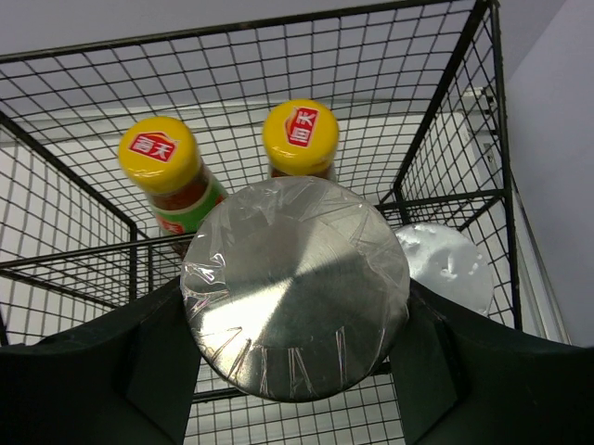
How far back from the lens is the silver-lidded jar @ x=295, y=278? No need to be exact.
10 cm, roughly.
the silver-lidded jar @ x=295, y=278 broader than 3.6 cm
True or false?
true
